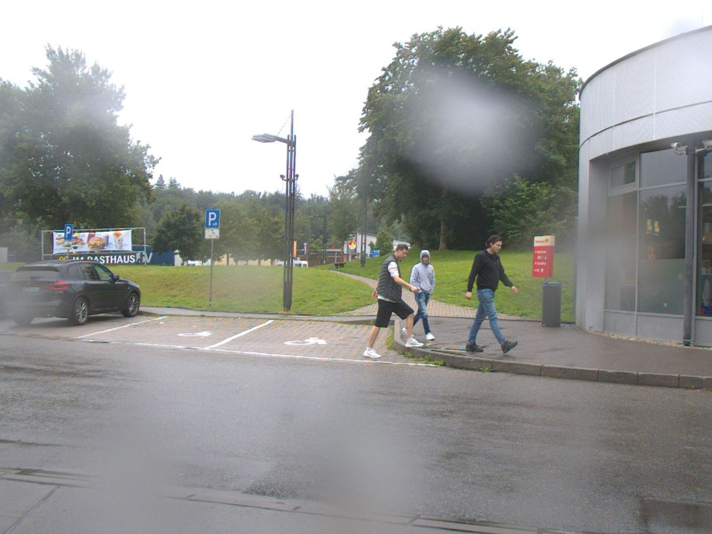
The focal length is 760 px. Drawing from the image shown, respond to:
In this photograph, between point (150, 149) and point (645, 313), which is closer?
point (645, 313)

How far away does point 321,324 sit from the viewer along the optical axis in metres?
19.3

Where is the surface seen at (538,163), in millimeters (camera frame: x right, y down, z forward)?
(10361, -5613, 43202)

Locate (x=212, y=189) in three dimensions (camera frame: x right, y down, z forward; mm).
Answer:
(-4764, -2449, 25255)

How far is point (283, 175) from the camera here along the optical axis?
23161 mm

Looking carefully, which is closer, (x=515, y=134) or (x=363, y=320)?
(x=363, y=320)

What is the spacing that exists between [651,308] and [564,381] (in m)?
5.76

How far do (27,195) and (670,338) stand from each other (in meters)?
49.7

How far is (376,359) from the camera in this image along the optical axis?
1295 centimetres

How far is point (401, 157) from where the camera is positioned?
44.7 metres

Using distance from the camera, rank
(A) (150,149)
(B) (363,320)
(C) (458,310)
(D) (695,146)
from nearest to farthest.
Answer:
(D) (695,146), (B) (363,320), (C) (458,310), (A) (150,149)

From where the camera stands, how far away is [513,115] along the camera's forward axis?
40.6m

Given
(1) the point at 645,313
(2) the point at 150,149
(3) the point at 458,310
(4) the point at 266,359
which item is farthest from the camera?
(2) the point at 150,149

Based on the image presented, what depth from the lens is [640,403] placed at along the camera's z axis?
879cm

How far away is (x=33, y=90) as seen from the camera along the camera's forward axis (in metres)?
49.3

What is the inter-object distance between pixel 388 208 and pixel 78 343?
1639 inches

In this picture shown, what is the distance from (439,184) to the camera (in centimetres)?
4614

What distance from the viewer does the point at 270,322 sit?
66.1 ft

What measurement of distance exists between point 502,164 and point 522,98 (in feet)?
12.2

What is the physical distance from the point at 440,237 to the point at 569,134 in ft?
31.3

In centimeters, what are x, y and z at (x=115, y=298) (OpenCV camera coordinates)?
(-683, 85, 2153)

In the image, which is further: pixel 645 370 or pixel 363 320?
pixel 363 320

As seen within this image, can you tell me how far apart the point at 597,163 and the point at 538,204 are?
23856mm
